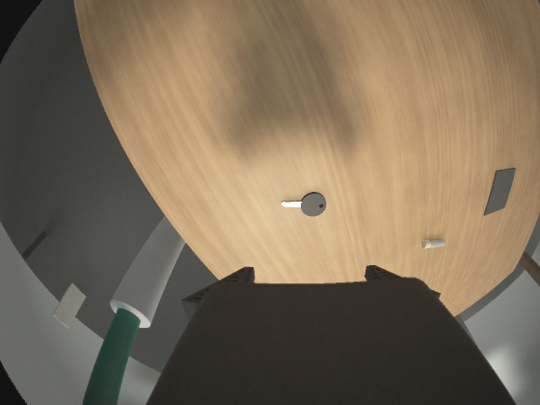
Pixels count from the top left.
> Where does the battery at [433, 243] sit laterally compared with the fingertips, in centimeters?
18.3 centimeters to the right.
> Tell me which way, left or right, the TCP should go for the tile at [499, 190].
Right.
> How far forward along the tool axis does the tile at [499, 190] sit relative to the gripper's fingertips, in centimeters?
10.9 centimeters.
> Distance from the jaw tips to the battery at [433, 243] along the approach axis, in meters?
0.109 meters.
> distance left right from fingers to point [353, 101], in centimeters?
3.9 centimeters to the right.
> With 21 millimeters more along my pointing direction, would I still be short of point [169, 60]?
Yes.
